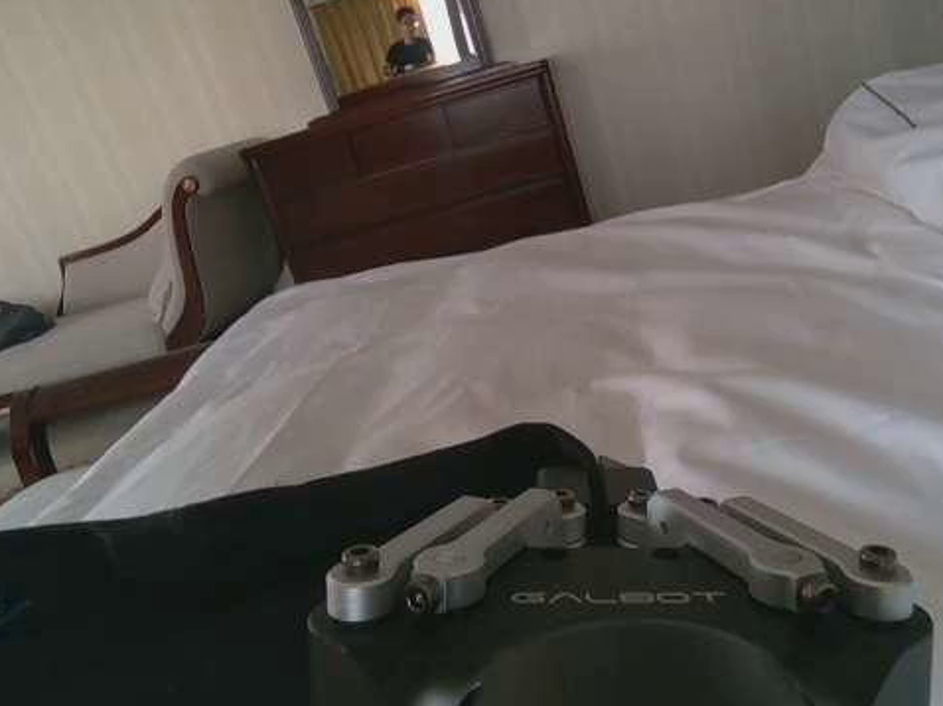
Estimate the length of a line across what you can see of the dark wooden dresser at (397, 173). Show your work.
Actual size ≈ 113.2 cm
Opposite edges: (267, 205), (564, 133)
Size in pixels = sqrt((564 - 267)^2 + (205 - 133)^2) = 306 px
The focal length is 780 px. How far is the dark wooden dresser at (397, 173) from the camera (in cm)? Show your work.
Depth = focal length * actual size / size in pixels = 780 * 113.2 / 306 = 288.5 cm
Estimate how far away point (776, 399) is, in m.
0.58
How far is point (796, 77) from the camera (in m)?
3.09
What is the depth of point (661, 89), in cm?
313.5
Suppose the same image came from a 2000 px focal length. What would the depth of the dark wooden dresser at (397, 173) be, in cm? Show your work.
Depth = focal length * actual size / size in pixels = 2000 * 113.2 / 306 = 739.9 cm
